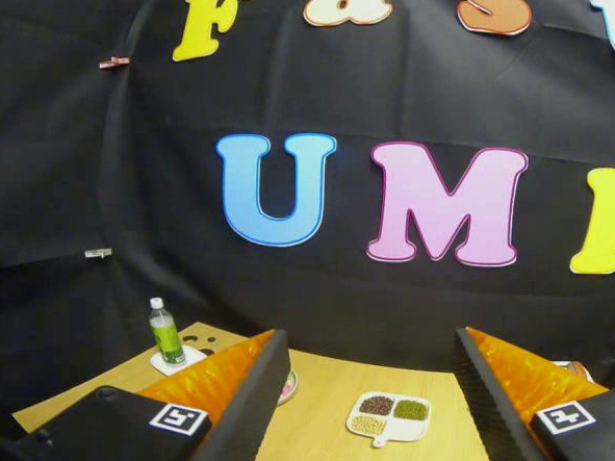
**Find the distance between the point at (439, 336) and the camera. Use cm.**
The point at (439, 336) sits about 80.4 cm away.

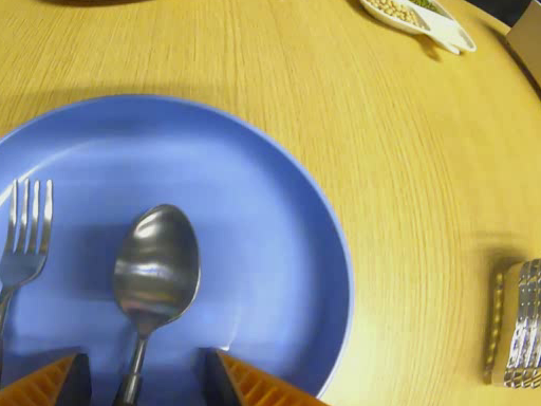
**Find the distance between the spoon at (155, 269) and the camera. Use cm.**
The spoon at (155, 269) sits about 14.0 cm away.

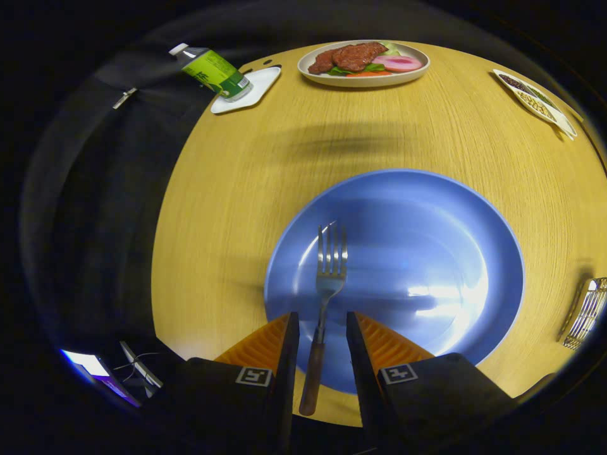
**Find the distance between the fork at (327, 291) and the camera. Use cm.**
The fork at (327, 291) sits about 16.6 cm away.

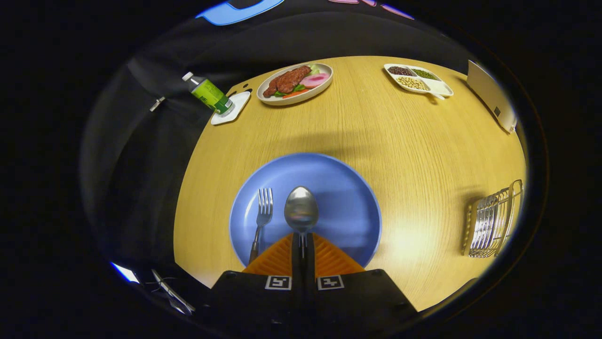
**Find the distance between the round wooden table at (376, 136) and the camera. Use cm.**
The round wooden table at (376, 136) sits about 21.7 cm away.

